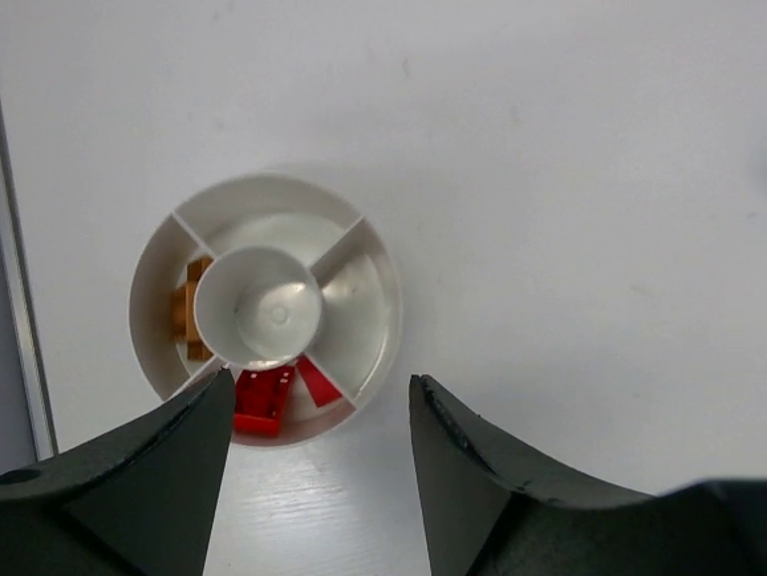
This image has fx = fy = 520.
Which way is the small red lego at column 260, row 390, left or right of the gripper jaws?
(a) right
(b) left
Answer: b
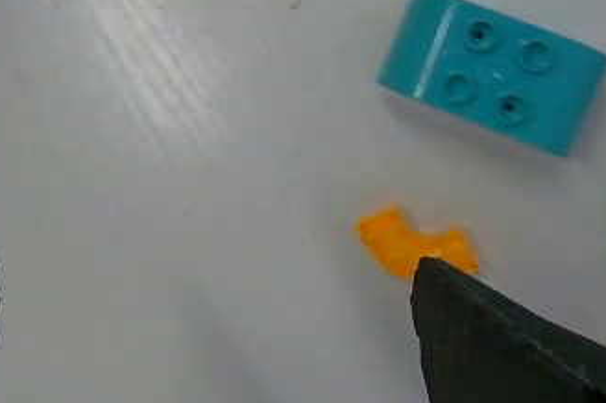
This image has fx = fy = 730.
Which way is the cyan lego at column 464, row 58, left or right of the gripper jaws?
(a) right
(b) left
Answer: a
